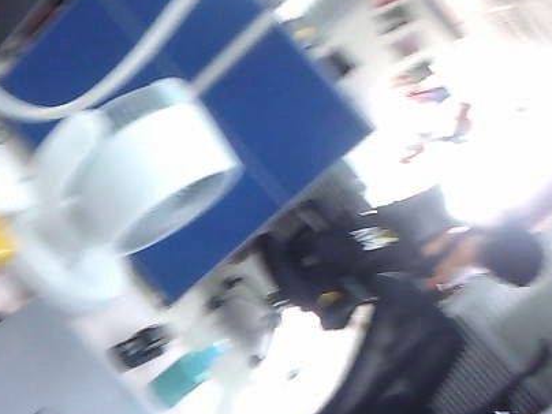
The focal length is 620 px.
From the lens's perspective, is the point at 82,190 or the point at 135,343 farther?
the point at 135,343

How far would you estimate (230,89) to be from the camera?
2.46 metres

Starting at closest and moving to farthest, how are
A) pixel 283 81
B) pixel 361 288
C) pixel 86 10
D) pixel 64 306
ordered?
pixel 64 306
pixel 86 10
pixel 283 81
pixel 361 288

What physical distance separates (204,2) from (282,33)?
326mm

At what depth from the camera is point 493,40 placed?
4035mm

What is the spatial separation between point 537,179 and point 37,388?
12.629ft

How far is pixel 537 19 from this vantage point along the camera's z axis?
157.05 inches

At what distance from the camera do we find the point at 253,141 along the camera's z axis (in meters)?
2.49

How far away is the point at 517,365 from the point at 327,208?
173.1cm

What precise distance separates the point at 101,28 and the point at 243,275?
1.71m

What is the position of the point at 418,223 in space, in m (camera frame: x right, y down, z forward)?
(0.711, 0.082, 3.156)

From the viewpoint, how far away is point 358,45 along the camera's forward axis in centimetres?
411.9

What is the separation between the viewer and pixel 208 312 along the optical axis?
3279 mm

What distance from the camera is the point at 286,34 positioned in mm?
2405

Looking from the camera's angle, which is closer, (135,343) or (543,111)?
(135,343)

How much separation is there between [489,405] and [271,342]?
1632 millimetres

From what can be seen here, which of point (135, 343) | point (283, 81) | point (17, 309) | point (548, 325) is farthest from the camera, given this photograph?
point (548, 325)

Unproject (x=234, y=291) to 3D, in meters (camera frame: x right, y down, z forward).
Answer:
(-0.236, 0.479, 3.489)

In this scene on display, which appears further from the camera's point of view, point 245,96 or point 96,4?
point 245,96

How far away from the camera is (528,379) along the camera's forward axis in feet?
13.22

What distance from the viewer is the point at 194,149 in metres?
0.74

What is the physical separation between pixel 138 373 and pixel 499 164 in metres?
3.62

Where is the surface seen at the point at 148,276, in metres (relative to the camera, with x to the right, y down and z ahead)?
(-0.550, 0.300, 2.637)
